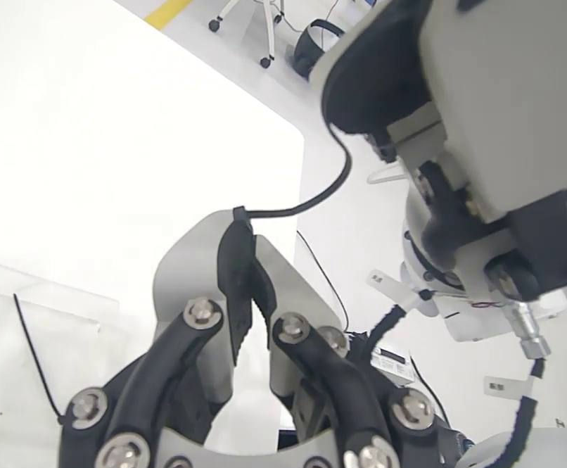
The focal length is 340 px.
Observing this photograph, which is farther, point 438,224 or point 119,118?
point 119,118

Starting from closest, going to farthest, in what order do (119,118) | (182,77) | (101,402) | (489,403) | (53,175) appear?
(101,402)
(53,175)
(119,118)
(182,77)
(489,403)

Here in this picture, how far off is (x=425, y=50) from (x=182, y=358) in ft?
0.25

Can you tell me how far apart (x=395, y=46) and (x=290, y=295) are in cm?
6.9

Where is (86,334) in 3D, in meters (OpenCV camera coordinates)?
(-0.154, 0.079, 0.246)

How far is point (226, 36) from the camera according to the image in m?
2.26

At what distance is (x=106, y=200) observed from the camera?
321 millimetres

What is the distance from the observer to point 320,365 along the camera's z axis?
8.0cm

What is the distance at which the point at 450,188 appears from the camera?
7.8 centimetres

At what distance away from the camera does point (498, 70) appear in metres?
0.05

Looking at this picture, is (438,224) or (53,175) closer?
(438,224)

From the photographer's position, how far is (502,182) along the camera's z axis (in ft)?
0.21

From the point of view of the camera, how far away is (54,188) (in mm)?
292

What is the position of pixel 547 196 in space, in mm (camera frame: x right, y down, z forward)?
(51, -7, 68)

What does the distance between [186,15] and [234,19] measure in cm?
52.3

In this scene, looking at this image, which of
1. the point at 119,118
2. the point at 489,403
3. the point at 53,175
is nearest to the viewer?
the point at 53,175

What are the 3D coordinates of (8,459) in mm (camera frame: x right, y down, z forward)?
(-169, 139, 181)

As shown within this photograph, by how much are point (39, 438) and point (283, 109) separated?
2209 millimetres

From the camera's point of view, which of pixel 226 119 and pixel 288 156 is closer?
pixel 226 119

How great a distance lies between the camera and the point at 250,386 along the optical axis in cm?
31.0

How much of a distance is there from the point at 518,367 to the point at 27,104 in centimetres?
277.7

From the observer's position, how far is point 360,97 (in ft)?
0.21

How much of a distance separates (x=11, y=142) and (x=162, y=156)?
0.16m
